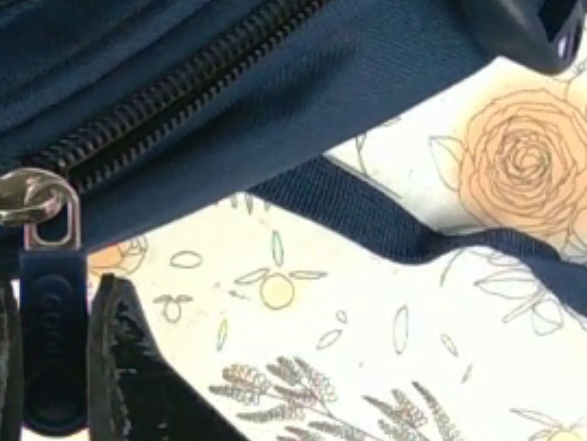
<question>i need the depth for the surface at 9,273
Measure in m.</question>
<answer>Somewhere near 0.134 metres.</answer>
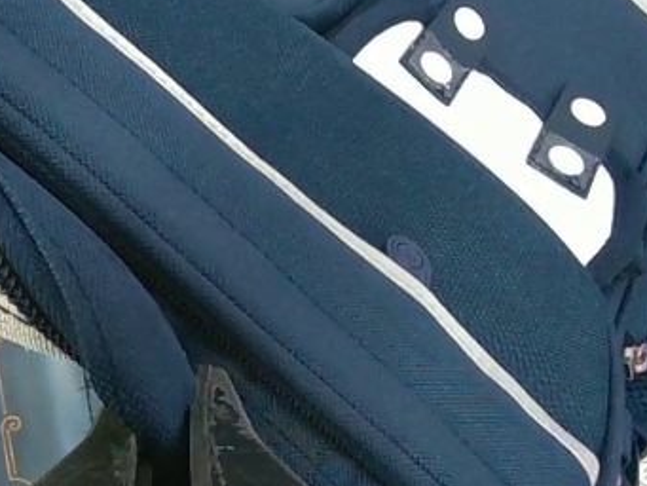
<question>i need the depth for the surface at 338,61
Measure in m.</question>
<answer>Somewhere near 0.251 metres.</answer>
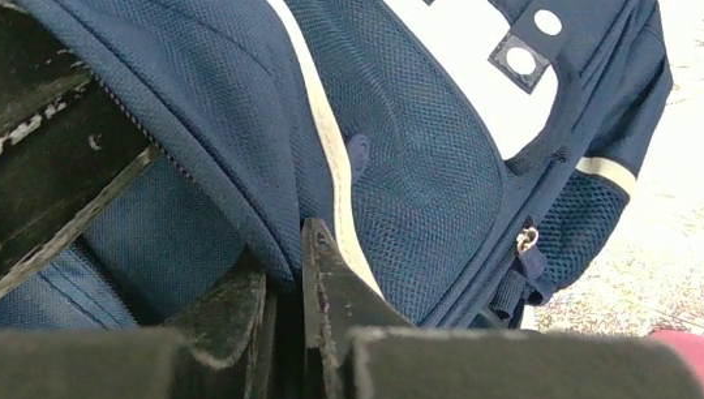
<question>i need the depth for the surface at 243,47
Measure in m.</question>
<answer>Somewhere near 0.124 metres.</answer>
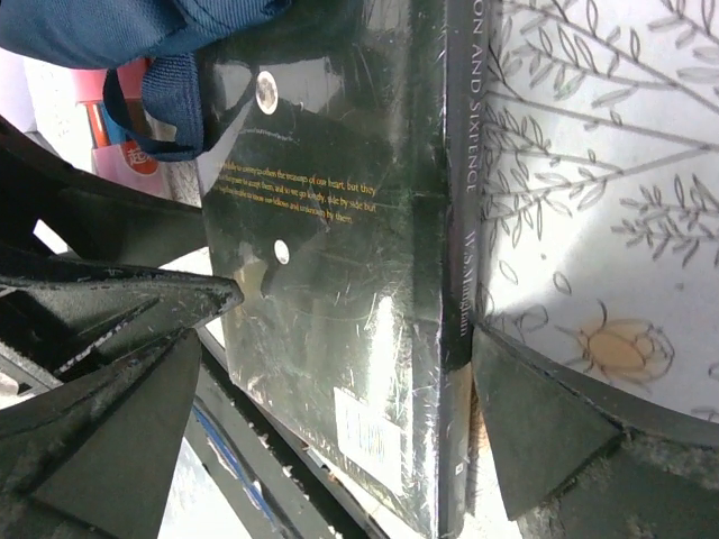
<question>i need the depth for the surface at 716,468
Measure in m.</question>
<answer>Somewhere near 0.054 metres.</answer>
